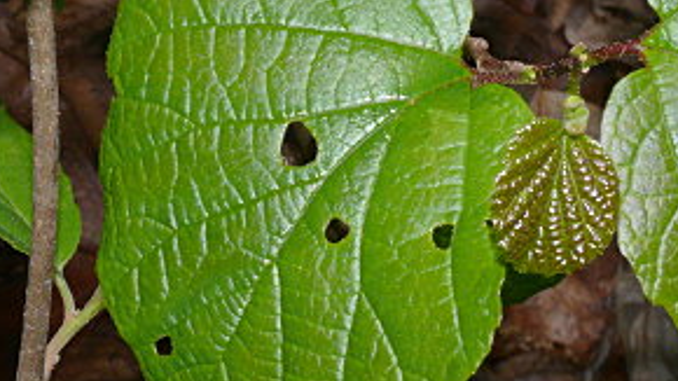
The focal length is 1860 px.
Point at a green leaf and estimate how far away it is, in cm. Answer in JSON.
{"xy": [300, 199], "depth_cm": 29.4}
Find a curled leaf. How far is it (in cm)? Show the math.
Pixel: (552, 199)
Edges: (548, 274), (559, 122)
Size in the image = sqrt((559 - 548)^2 + (274 - 122)^2) = 152 px
True size ≈ 2.3 cm
Distance from the camera = focal length * true size / size in the image = 1860 * 2.3 / 152 = 28.1 cm
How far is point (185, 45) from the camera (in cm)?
30.2
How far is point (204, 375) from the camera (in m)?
0.296
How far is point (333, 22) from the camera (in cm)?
30.0
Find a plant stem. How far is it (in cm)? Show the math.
Pixel: (548, 68)
Edges: (473, 73), (644, 54)
Size in the image = sqrt((644 - 473)^2 + (73 - 54)^2) = 172 px
True size ≈ 2.8 cm
Distance from the camera = focal length * true size / size in the image = 1860 * 2.8 / 172 = 30.3 cm
